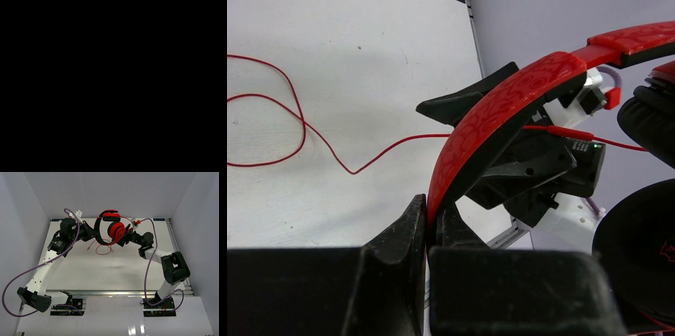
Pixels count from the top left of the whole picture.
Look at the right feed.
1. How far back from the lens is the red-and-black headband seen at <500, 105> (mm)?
Looks like 97 mm.
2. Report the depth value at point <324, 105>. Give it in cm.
Its depth is about 45.5 cm.
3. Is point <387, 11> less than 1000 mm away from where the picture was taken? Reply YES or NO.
YES
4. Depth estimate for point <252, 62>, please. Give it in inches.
Its depth is about 15.2 in.
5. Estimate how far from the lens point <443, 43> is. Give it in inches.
It's roughly 27.1 in from the lens.
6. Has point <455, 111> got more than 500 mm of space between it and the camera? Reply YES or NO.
NO
